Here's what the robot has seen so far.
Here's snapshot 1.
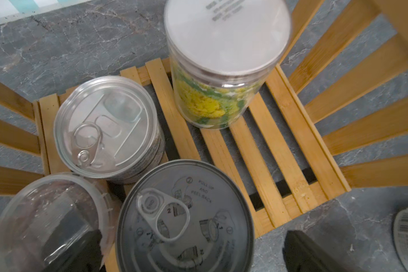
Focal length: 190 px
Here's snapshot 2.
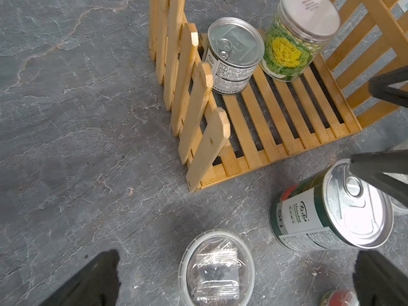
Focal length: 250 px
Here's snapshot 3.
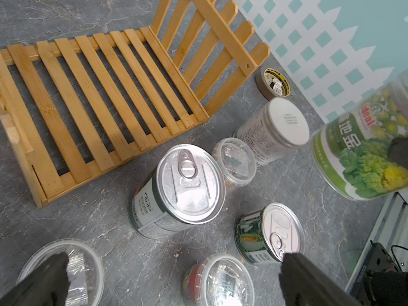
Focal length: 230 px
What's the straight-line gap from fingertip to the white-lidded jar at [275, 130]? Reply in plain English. That's about 30.1 centimeters.
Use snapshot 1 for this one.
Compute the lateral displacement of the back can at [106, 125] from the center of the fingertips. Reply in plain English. About 6.4 centimeters left.
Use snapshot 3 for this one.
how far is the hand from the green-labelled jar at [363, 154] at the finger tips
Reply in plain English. It's 21.0 centimeters.
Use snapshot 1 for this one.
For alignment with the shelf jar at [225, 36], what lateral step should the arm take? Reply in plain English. I'd say 2.2 centimeters right.
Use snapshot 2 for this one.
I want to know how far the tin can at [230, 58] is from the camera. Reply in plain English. The tin can at [230, 58] sits about 30.2 centimeters away.
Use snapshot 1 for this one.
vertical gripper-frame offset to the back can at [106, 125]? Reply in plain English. You need 2.8 centimeters up.
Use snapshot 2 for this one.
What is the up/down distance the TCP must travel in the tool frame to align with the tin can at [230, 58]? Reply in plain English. Offset is 2.0 centimeters up.
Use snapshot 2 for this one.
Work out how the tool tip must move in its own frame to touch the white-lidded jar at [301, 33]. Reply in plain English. To get to the white-lidded jar at [301, 33]: 8.4 centimeters right, 4.4 centimeters up and 26.2 centimeters forward.
